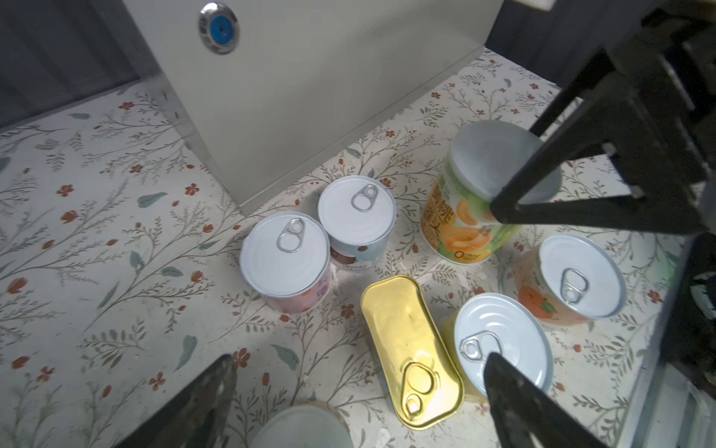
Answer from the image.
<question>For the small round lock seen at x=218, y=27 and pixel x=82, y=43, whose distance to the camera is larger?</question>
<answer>Pixel x=82, y=43.</answer>
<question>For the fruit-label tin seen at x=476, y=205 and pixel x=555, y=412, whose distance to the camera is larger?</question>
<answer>The fruit-label tin seen at x=476, y=205.</answer>
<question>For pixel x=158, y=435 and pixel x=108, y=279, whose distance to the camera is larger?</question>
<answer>Pixel x=108, y=279.</answer>
